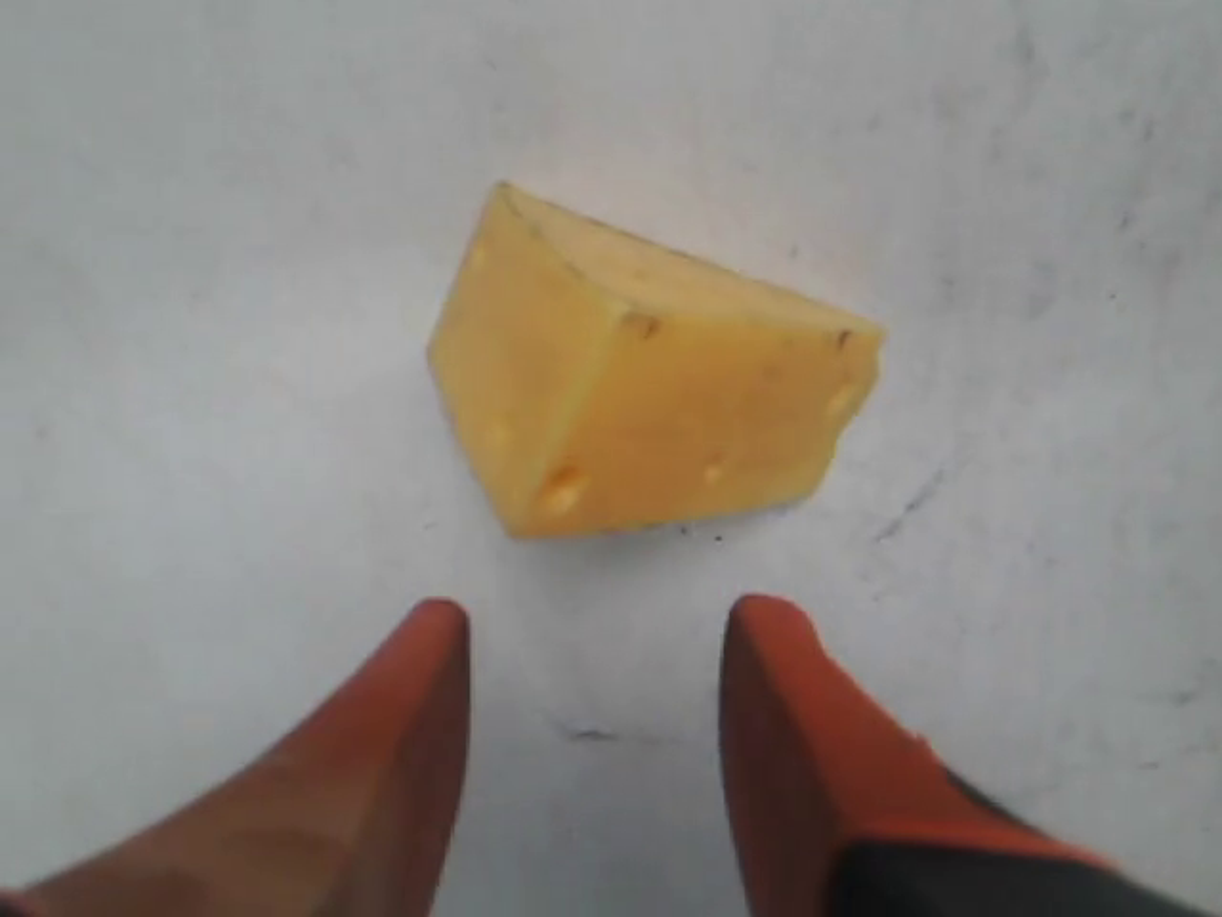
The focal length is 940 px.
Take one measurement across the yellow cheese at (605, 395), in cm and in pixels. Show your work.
Actual span ≈ 7.1 cm
Edges: (434, 330), (821, 477)
Span in pixels = sqrt((821 - 434)^2 + (477 - 330)^2) = 414 px
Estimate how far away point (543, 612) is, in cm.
18.0
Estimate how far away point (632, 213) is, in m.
0.150
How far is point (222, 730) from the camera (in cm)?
18.9
